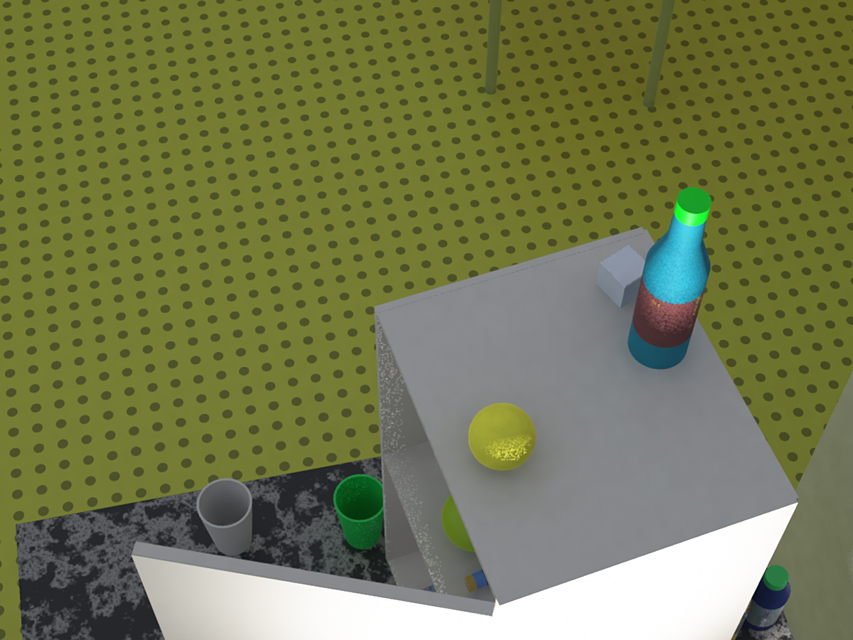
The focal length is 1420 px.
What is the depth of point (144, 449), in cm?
288.3
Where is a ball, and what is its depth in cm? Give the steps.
Location: (502, 436)
Opposite edges: (502, 402), (502, 470)
Apparent span = 470 - 402 = 68 px
True span: about 6.2 cm
Depth = focal length * true span / apparent span = 1420 * 6.2 / 68 = 129.5 cm
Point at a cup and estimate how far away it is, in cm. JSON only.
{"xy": [360, 505], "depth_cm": 197.9}
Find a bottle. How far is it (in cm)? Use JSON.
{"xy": [768, 599], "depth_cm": 183.9}
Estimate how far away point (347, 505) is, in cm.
196.2
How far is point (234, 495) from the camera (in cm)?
194.1
